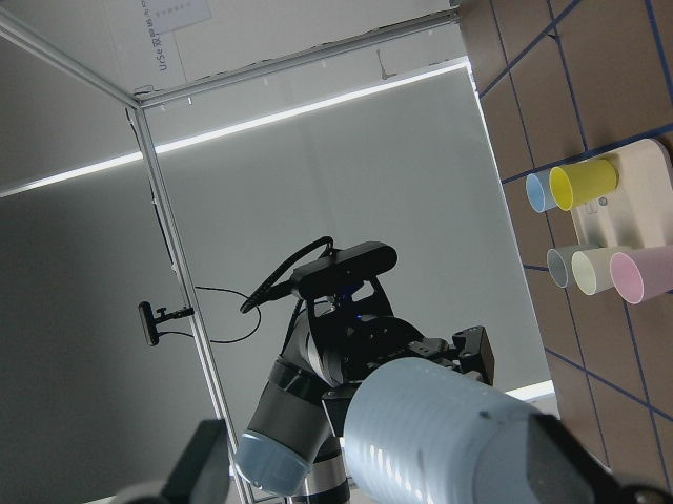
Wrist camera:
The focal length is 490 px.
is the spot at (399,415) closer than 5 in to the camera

No

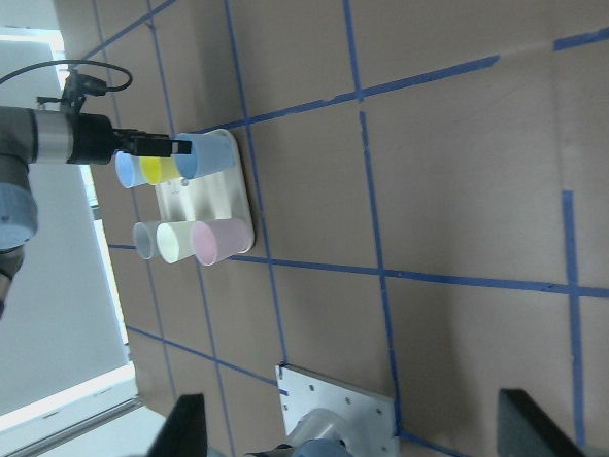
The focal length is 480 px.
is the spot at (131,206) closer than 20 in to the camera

No

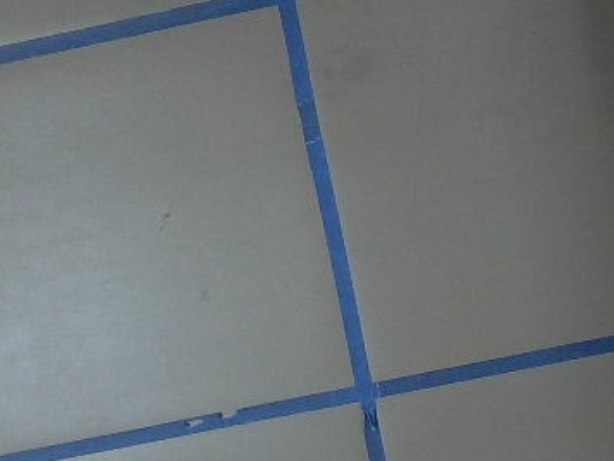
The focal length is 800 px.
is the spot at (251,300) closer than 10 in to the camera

No

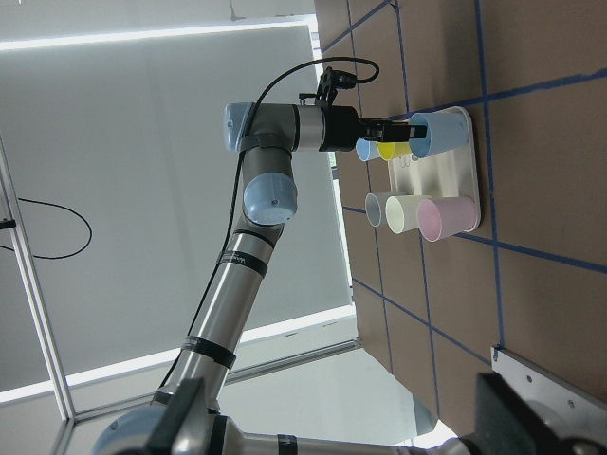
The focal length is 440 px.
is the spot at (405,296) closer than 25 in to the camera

No

